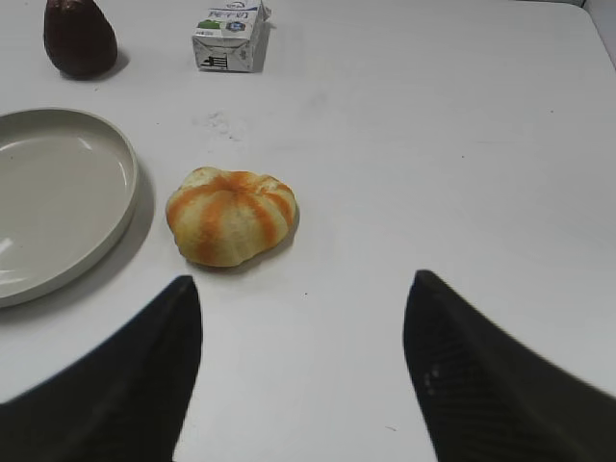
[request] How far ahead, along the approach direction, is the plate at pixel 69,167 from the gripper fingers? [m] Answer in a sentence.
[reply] Projected onto the approach axis, the distance from the fingertips to the plate at pixel 69,167 comes to 0.347 metres.
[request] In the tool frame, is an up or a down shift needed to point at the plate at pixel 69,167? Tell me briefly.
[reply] Go down.
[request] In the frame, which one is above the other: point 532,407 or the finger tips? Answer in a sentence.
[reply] The finger tips appear above point 532,407 in the frame.
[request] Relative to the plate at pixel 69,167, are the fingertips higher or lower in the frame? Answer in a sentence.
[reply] The fingertips are lower in the frame.
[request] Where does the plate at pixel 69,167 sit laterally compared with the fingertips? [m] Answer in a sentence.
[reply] The arm's lateral step to align the jaws with the plate at pixel 69,167 is 0.223 metres left.
